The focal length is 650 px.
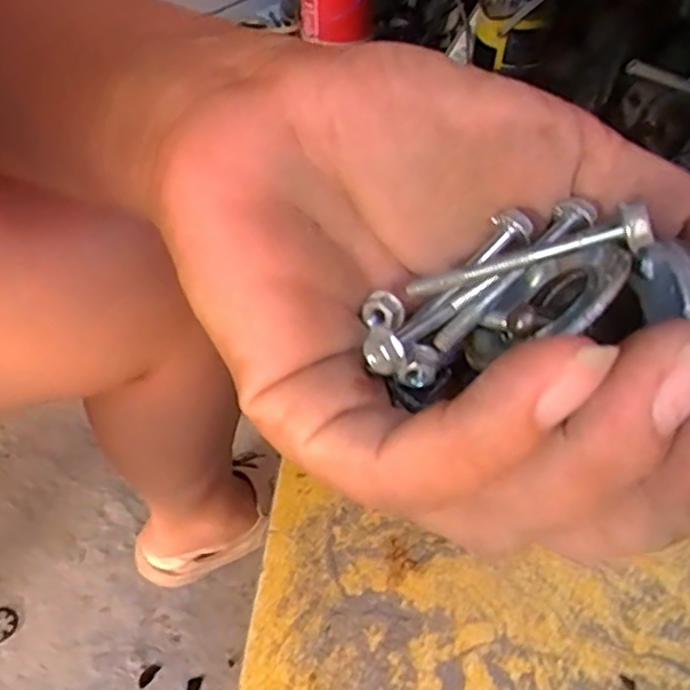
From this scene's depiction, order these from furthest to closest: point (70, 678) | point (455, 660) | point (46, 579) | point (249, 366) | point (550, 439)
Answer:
1. point (46, 579)
2. point (70, 678)
3. point (455, 660)
4. point (249, 366)
5. point (550, 439)

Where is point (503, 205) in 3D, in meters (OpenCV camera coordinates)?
(0.031, -0.028, 0.128)

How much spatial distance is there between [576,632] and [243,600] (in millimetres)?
498

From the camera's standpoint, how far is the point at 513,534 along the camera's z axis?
107 mm

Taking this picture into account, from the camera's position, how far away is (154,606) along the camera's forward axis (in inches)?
23.97

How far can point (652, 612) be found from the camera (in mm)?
173

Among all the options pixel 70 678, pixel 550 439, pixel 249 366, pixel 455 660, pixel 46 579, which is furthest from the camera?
pixel 46 579

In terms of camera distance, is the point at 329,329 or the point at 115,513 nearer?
the point at 329,329

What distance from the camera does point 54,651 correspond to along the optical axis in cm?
58.2

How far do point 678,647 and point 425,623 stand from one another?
65 mm

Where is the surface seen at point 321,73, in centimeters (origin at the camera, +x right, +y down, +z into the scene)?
(-0.5, -5.3, 12.7)

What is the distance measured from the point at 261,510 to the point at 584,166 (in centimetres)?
52.3

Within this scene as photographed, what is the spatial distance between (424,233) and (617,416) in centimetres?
5.8

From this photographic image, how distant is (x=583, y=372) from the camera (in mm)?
84

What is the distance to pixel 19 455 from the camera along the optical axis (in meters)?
0.717

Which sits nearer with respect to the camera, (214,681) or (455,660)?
(455,660)

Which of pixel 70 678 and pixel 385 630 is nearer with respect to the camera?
pixel 385 630

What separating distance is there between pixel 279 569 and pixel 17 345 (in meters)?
0.161

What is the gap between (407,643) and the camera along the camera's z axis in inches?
6.77

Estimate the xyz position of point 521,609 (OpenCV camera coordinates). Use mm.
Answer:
(48, 72, 176)

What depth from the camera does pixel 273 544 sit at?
0.628 ft

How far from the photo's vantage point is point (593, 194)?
128mm

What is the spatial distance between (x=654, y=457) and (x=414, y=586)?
4.20 inches
